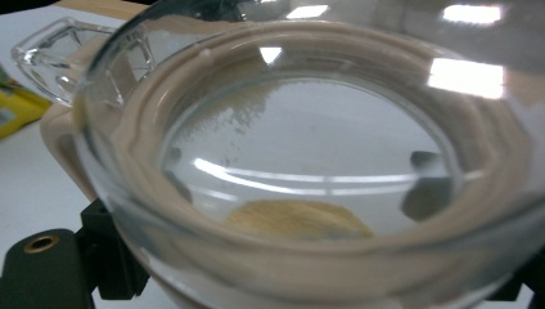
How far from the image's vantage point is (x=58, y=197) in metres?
0.187

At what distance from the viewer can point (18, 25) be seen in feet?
1.208

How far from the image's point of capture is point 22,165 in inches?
8.16

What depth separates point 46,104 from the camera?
0.238 meters

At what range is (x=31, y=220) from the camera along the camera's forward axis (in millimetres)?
176

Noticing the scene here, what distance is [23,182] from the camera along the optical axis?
0.646ft
